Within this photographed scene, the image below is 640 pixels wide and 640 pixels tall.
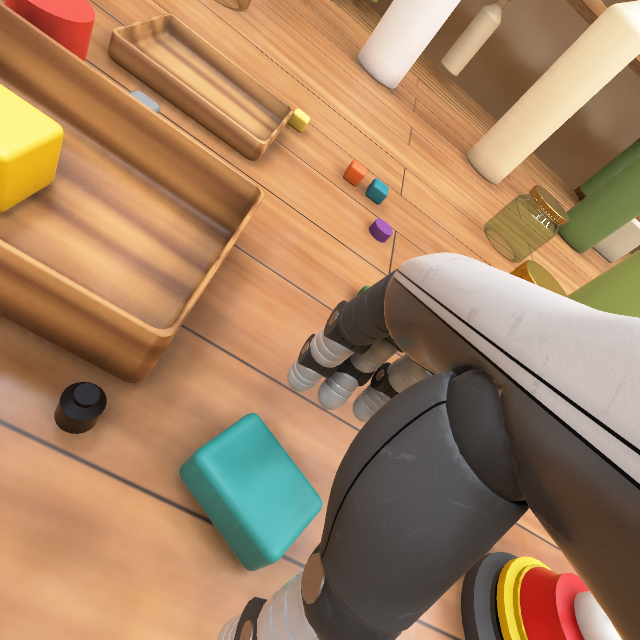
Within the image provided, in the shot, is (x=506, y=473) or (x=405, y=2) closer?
(x=506, y=473)

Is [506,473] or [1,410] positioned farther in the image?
[1,410]

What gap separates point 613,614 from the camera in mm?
73

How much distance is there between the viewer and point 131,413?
255 mm

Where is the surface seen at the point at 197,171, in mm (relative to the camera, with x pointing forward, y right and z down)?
(354, -100, -121)

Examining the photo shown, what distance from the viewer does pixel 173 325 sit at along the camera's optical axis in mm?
233

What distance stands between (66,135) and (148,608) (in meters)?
0.34

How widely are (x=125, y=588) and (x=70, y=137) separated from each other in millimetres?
324

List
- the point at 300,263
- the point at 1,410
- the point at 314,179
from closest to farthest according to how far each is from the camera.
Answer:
the point at 1,410 < the point at 300,263 < the point at 314,179

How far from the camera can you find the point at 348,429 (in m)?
0.34

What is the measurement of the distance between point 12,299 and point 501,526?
248 millimetres

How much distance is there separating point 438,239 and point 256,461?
508 mm

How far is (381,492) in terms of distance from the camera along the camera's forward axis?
103mm

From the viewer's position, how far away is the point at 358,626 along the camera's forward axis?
0.11 metres

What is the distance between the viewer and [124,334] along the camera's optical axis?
229 mm

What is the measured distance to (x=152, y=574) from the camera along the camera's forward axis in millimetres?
217

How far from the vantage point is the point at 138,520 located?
22.6 cm

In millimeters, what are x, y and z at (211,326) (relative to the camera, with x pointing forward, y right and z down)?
(324, -81, 5)

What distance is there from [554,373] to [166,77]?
48.0 cm

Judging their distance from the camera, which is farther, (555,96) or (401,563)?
(555,96)

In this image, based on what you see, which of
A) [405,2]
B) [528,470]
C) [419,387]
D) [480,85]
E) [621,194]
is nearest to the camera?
[528,470]

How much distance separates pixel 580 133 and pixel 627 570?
8.691 feet

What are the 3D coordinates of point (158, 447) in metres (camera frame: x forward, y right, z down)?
(0.253, -0.094, 0.074)
